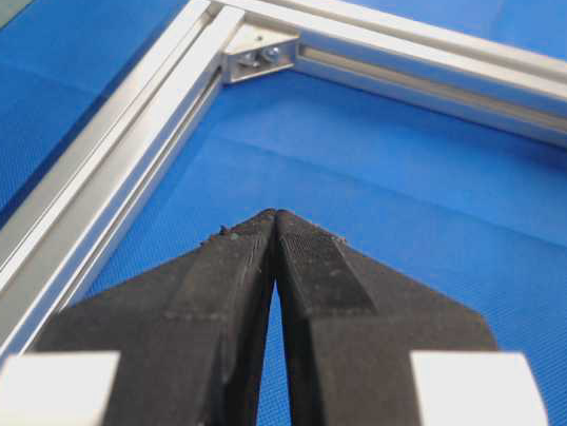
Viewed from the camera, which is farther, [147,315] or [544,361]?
[544,361]

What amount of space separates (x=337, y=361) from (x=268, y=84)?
0.288 metres

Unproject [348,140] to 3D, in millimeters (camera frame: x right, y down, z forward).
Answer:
(31, -35, 324)

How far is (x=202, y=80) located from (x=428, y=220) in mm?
123

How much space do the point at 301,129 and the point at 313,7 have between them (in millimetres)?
65

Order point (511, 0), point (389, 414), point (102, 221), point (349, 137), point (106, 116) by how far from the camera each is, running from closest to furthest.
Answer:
point (389, 414) < point (102, 221) < point (106, 116) < point (349, 137) < point (511, 0)

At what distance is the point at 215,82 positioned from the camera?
33.3 centimetres

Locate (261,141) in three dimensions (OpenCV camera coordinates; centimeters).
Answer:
(-1.0, -3.4, 31.9)

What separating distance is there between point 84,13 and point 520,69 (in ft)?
0.775

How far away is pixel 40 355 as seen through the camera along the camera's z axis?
0.071 metres

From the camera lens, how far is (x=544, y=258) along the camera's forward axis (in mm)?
288

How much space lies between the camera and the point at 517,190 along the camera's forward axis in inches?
12.34

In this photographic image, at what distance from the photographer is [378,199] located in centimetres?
30.2

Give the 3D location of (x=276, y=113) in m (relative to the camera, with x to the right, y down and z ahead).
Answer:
(-0.003, -0.049, 0.332)

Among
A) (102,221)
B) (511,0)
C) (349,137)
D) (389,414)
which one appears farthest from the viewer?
(511,0)

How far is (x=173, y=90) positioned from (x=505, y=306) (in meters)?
0.170

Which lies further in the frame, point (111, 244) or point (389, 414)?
point (111, 244)

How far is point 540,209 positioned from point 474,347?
0.833ft

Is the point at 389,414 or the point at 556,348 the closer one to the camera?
the point at 389,414

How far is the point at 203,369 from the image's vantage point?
0.069 meters

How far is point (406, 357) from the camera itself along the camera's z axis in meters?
0.071

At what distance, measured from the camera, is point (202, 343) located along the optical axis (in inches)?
2.86

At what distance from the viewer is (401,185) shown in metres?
0.309
